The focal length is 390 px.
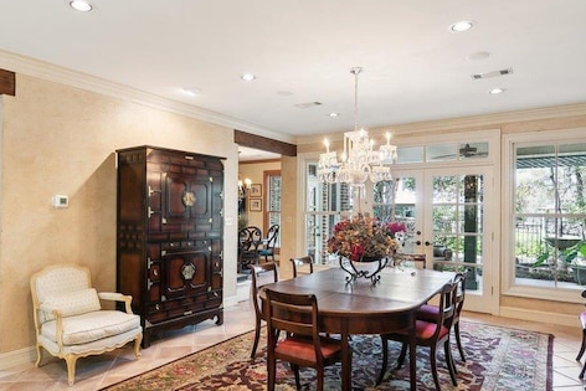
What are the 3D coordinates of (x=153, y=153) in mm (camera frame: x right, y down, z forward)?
(-1423, -425, 3933)

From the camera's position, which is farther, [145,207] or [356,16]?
[145,207]

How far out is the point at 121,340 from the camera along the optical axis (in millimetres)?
3317

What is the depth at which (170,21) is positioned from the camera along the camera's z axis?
9.19 feet

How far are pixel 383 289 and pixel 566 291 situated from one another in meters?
3.35

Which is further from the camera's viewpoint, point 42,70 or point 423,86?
point 423,86

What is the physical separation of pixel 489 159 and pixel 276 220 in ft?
20.1

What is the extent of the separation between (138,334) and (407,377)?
7.90 feet

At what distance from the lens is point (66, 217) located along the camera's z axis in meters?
3.76

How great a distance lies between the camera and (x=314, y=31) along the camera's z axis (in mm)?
2979

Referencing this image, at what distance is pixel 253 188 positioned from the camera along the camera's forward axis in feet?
36.2

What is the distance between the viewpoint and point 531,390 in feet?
10.3

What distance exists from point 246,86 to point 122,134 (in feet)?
4.89

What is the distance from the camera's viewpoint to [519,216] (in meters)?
5.51

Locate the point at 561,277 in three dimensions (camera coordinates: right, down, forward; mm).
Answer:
(3430, 1058, 5223)

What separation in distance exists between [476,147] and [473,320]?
2397 millimetres

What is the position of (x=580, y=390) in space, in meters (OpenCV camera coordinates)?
(2.24, 1.53, 3.16)

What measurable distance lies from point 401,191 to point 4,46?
5241mm

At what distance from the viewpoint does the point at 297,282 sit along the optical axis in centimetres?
349

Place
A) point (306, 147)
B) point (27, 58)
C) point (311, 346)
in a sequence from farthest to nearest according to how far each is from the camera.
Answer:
point (306, 147) → point (27, 58) → point (311, 346)

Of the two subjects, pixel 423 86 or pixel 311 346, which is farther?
pixel 423 86

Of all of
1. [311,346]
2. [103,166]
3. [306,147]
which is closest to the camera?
[311,346]

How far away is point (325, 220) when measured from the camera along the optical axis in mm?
7191
